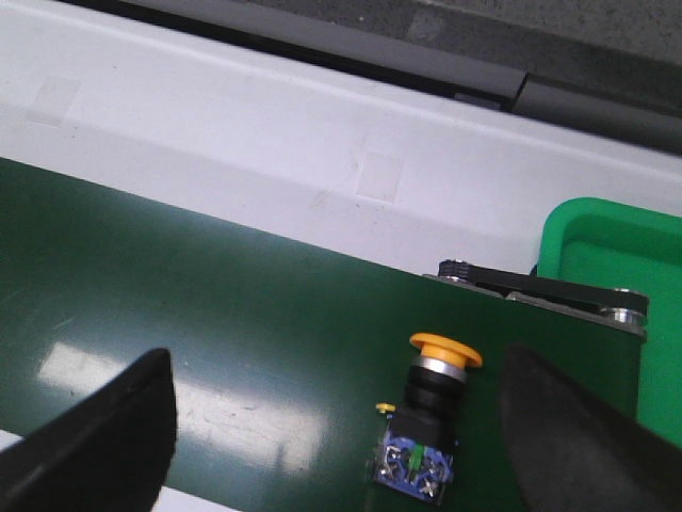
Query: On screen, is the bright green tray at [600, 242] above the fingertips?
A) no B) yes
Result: B
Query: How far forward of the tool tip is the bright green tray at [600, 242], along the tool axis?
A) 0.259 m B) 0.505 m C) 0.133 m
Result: A
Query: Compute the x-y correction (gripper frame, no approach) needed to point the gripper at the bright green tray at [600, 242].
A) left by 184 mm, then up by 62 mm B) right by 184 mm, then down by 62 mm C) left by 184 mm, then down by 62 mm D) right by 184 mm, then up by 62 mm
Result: B
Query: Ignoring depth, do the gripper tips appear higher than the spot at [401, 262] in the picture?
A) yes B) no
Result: B
